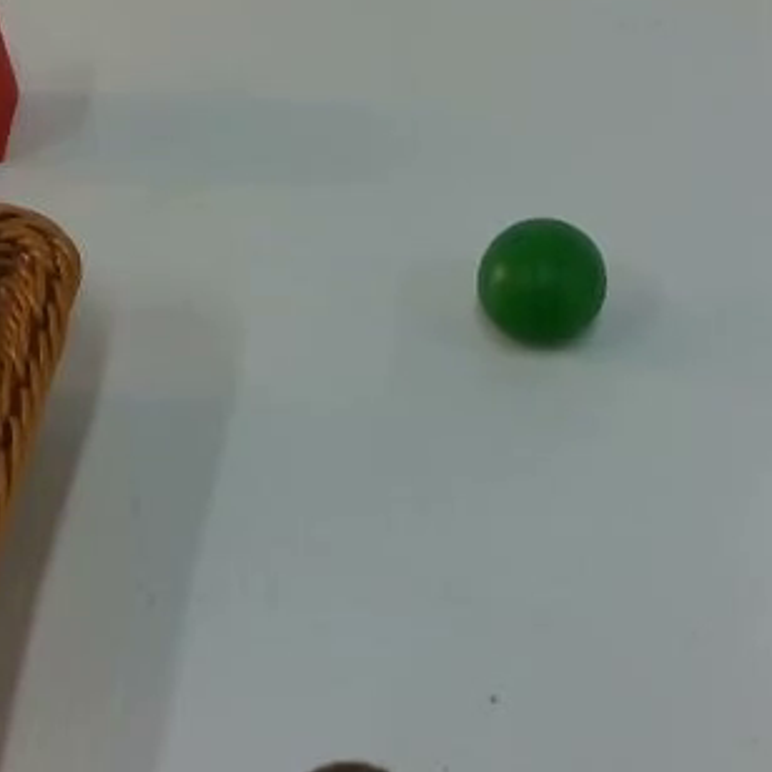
[request] How far apart, point to point, are the green ball at 545,281 and the basket at 8,392?
[reply] 18.3 centimeters
[request] Measured side to side, is the green ball at 545,281 larger than 7 centimeters?
[reply] no
[request] What's the range from the camera to the green ball at 545,281?
[reply] 51.5 centimeters
